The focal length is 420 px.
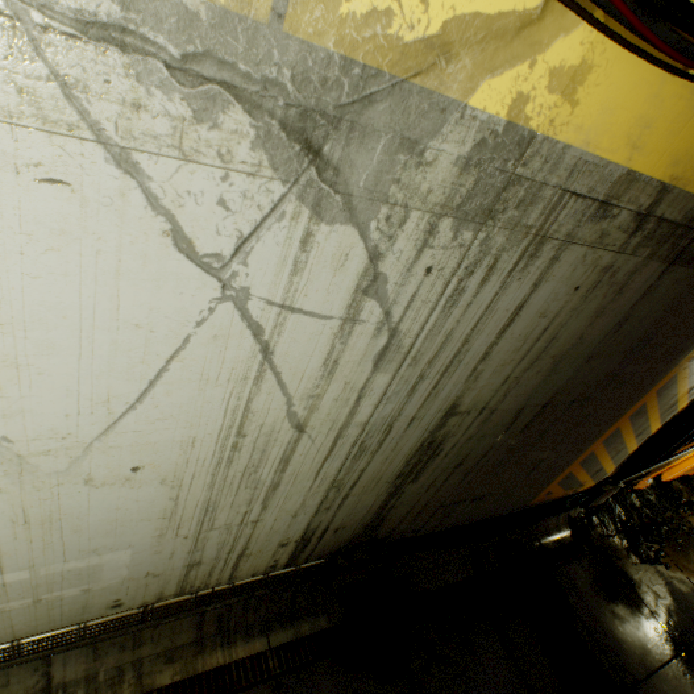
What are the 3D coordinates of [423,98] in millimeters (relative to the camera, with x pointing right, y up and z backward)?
(301, 994, -1634)

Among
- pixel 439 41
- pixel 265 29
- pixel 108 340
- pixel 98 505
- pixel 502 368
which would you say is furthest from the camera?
pixel 502 368

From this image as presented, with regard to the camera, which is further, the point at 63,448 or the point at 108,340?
the point at 63,448

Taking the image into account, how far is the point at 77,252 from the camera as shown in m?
1.50

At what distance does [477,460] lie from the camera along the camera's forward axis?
178 inches

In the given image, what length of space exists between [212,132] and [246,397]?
57.6 inches

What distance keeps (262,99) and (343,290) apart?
38.9 inches

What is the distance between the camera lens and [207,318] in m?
1.94

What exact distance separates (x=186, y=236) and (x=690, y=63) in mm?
2389

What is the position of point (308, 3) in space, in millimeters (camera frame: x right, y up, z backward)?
(-123, 1095, -1267)

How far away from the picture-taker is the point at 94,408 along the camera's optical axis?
2.05 meters

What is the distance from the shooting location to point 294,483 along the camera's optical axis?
132 inches

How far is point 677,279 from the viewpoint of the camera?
354cm

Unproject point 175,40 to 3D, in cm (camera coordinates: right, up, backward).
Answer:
(-52, 93, -120)

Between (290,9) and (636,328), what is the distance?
3.88 metres

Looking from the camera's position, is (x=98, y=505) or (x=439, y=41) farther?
(x=98, y=505)

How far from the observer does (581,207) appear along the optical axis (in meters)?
2.46

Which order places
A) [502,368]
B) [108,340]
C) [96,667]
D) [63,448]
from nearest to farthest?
[108,340], [63,448], [502,368], [96,667]

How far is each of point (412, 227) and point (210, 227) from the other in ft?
3.20

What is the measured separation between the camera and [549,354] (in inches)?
140

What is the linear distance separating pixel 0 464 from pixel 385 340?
2120mm

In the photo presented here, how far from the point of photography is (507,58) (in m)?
1.66

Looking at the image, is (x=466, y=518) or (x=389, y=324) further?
(x=466, y=518)
